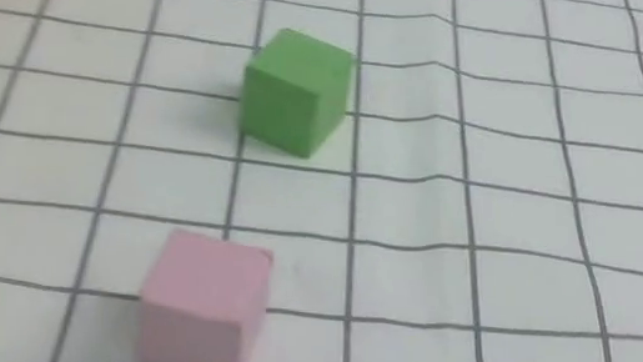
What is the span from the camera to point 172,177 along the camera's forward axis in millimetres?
451

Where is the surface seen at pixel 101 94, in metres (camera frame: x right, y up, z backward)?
(-0.091, 0.036, -0.485)

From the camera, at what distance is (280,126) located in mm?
462

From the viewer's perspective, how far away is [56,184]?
0.44 metres

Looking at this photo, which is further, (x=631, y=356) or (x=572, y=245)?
(x=572, y=245)

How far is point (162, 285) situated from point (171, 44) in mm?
182

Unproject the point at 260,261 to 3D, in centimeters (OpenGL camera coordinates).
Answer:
(-2.0, -2.6, -37.2)

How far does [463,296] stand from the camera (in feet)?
1.35

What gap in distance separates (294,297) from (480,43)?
0.19 meters

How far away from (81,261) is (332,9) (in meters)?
0.20

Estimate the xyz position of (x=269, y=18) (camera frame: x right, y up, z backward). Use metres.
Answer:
(-0.024, 0.076, -0.537)

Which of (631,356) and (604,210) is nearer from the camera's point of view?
(631,356)

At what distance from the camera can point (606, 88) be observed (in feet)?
1.69

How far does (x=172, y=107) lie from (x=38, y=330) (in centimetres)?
12.8

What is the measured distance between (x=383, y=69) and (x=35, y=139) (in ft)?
0.51

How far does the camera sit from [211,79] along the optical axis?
49.9cm

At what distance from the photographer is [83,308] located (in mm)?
396

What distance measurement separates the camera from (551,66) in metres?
0.53

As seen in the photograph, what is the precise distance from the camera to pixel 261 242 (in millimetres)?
426

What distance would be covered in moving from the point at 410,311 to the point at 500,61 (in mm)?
165
